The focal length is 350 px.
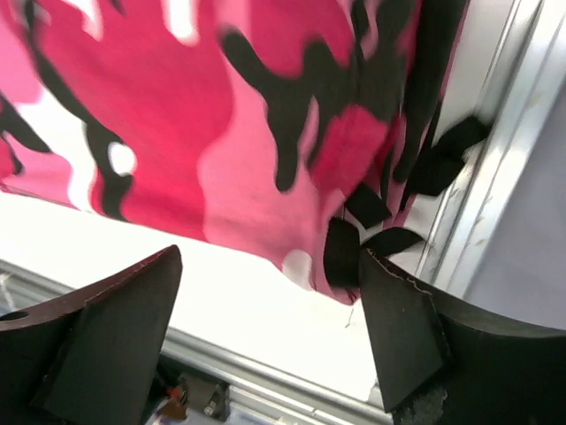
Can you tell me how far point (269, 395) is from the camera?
34.5 centimetres

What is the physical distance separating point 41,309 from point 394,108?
0.146 metres

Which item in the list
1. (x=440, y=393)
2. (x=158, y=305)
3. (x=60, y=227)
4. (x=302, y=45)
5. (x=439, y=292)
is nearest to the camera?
(x=440, y=393)

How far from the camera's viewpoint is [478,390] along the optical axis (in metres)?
0.061

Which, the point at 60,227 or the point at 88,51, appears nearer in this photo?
the point at 88,51

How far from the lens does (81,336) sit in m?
0.078

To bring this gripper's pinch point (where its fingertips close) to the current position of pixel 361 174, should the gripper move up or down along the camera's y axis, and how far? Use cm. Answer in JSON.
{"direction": "up", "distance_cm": 3.8}

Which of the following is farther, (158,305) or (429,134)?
(429,134)

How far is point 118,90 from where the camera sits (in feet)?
0.665

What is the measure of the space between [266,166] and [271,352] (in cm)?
19.4

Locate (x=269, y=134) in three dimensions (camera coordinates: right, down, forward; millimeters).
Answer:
(-7, -42, 176)

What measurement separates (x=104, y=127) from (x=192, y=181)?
0.228 feet

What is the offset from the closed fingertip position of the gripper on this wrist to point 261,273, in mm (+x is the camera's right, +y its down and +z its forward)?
(-11, 26, 119)

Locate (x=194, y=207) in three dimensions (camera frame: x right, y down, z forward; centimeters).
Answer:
(-5.6, -0.6, 21.9)

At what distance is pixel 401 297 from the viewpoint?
0.320 ft

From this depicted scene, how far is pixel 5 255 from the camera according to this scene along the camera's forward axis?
15.61 inches

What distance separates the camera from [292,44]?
15.2 centimetres

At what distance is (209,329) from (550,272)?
26.8cm

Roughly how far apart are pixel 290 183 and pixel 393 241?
73 millimetres

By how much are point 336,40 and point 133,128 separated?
0.435ft

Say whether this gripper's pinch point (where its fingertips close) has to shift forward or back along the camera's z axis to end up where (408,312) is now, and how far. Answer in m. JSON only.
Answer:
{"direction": "back", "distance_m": 0.056}

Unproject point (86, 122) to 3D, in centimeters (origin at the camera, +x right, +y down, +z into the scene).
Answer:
(-12.9, -6.2, 22.4)

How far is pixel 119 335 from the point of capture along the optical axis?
0.314 feet

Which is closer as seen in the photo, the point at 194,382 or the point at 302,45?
the point at 302,45

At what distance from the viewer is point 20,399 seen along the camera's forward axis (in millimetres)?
63

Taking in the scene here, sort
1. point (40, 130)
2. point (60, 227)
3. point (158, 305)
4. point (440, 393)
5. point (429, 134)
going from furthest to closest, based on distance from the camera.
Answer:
point (60, 227) > point (40, 130) > point (429, 134) > point (158, 305) > point (440, 393)

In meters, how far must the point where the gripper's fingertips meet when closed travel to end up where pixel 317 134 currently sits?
0.063
